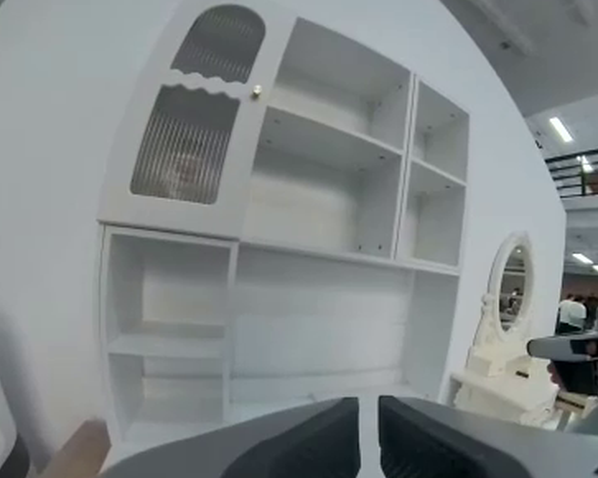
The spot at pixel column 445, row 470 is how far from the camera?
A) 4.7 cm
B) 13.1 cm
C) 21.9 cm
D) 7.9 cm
A
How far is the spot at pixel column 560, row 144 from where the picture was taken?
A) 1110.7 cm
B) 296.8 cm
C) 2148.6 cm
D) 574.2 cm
B
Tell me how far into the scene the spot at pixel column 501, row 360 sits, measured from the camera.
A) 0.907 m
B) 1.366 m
A
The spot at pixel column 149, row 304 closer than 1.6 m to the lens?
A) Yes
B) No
A
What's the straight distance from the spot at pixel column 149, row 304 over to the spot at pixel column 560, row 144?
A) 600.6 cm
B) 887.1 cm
A
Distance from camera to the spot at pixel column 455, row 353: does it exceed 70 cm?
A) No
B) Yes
B
